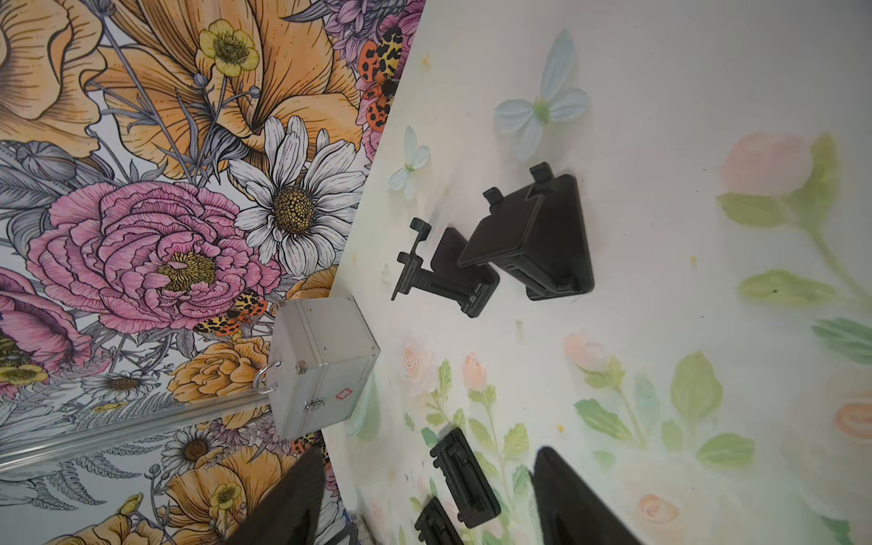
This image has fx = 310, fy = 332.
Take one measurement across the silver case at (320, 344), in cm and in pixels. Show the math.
Actual span ≈ 27.6 cm
Edge pixels: (318, 298), (326, 426)
Span in pixels = sqrt((326 - 318)^2 + (426 - 298)^2) = 128 px
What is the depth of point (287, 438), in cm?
64.7
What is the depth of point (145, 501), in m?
0.697
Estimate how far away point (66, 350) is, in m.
0.550
